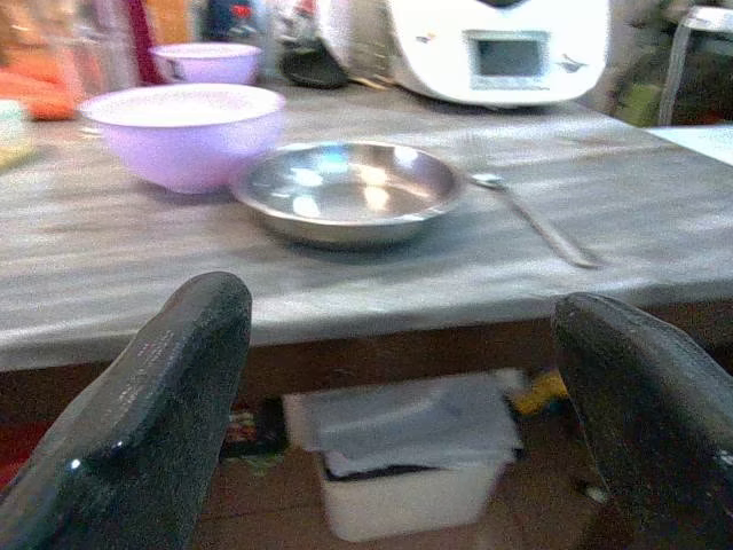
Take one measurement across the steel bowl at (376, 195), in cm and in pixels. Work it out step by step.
Real size ≈ 15.2 cm
Edge pixels: (235, 195), (460, 195)
Size in the image = 460 - 235 = 225 px
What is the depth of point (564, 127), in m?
0.559
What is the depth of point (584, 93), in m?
0.608
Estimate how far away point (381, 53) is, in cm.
76.2
